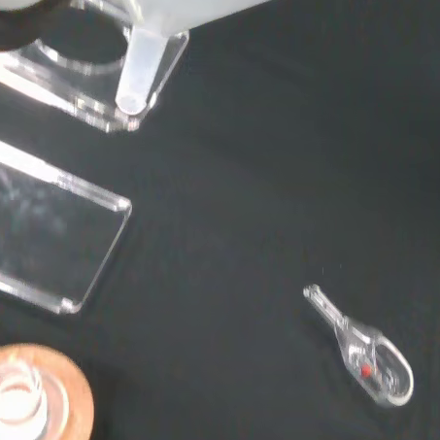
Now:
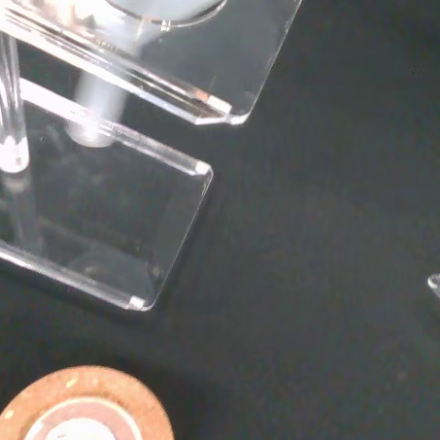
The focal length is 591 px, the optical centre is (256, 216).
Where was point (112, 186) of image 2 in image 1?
[48, 217]
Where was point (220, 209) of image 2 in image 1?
[137, 236]
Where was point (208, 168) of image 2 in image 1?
[128, 203]
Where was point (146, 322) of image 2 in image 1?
[74, 323]
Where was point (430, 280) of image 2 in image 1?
[305, 290]
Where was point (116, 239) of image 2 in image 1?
[50, 257]
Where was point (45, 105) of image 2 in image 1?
out of view
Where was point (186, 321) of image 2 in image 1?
[107, 321]
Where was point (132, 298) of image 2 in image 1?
[62, 302]
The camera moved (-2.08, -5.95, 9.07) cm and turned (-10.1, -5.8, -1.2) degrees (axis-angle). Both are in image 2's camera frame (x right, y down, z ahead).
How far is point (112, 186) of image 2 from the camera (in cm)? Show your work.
Same point in image 1: (48, 217)
Lens distortion: small
Corrected for the turn = (48, 217) rotated by (10.1, 5.8, 1.2) degrees = (112, 110)
Disparity in y = 110 - 186 = -76 px
Pixels from centre = 110 - 216 = -106 px
Depth = (focal length * move down - pixels from centre * move ahead) / disparity = (591 * (-5.95) - (-106) * 9.07) / (-76) = (-3516.45 - (-961.42)) / (-76) = -2555.03 / (-76) = 33.6 cm
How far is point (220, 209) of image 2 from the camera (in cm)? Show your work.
Same point in image 1: (137, 236)
Lens distortion: small
Corrected for the turn = (137, 236) rotated by (10.1, 5.8, 1.2) degrees = (198, 130)
Disparity in y = 130 - 209 = -79 px
Pixels from centre = 130 - 216 = -86 px
Depth = (focal length * move down - pixels from centre * move ahead) / disparity = (591 * (-5.95) - (-86) * 9.07) / (-79) = (-3516.45 - (-780.02)) / (-79) = -2736.43 / (-79) = 34.6 cm
